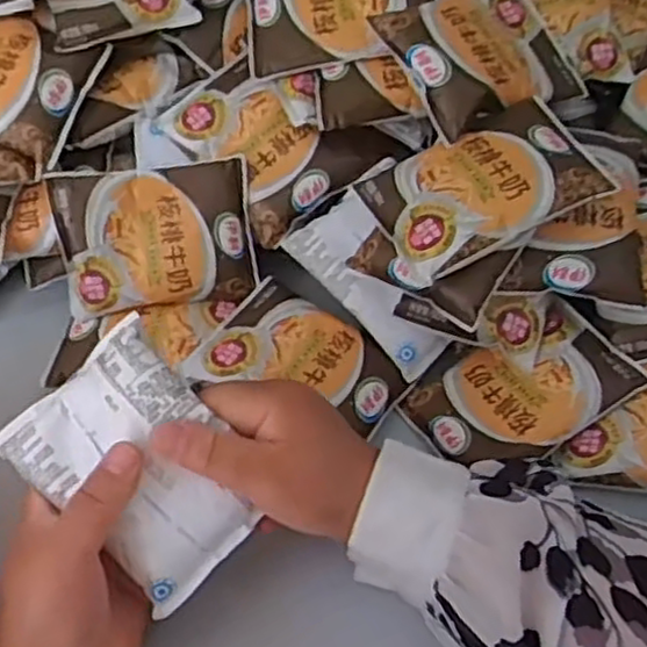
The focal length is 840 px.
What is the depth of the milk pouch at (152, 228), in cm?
56.4
